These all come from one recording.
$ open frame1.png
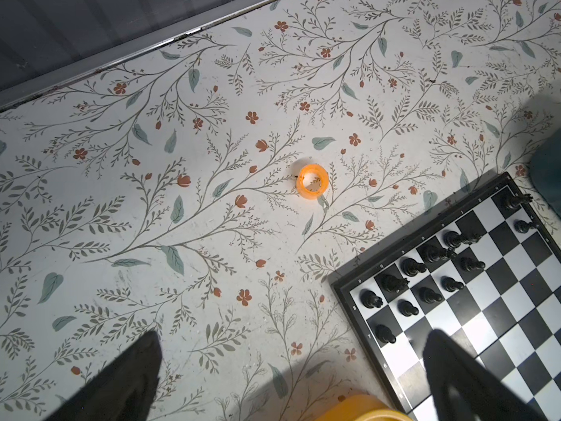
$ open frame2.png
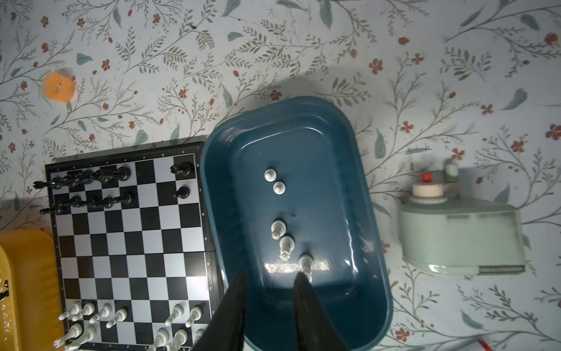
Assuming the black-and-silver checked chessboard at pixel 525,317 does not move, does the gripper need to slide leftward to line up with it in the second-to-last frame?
No
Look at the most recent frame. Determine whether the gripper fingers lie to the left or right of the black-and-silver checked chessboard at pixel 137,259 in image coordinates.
Right
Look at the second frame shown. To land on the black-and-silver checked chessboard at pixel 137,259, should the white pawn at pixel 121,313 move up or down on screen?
Up
